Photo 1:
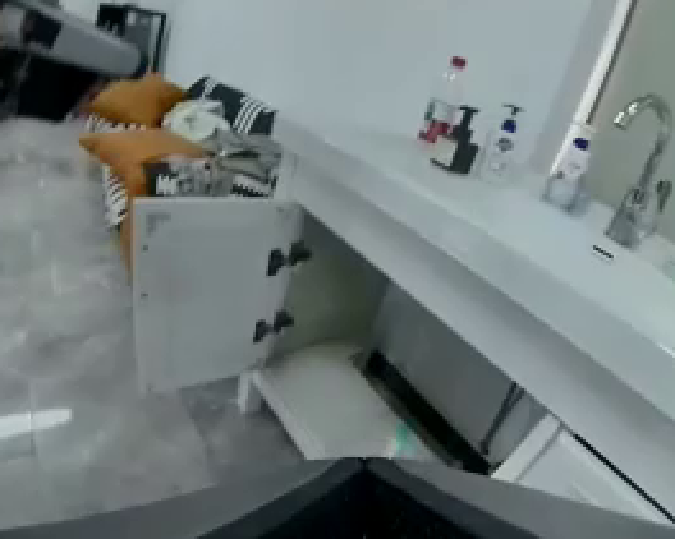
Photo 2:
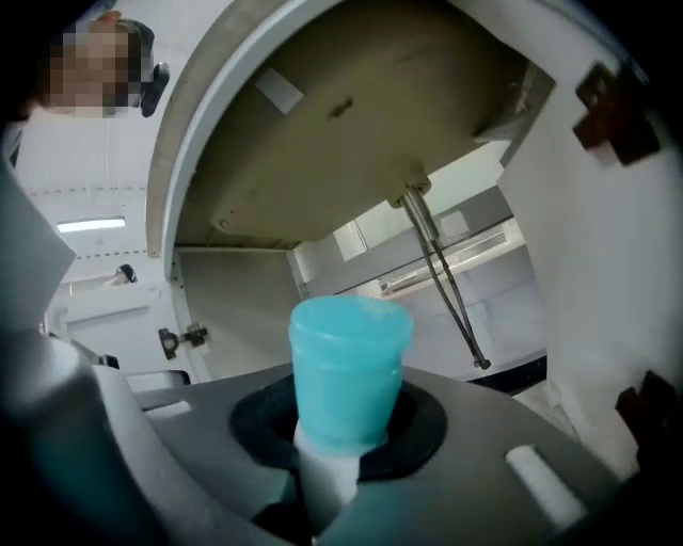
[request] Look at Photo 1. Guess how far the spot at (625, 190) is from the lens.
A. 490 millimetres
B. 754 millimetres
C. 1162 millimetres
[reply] B
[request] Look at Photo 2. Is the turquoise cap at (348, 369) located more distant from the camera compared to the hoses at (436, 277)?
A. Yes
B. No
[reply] B
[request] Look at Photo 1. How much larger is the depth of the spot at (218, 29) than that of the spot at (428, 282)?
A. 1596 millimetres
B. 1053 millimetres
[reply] A
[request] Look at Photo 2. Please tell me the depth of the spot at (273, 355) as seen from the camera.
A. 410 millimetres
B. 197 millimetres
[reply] A
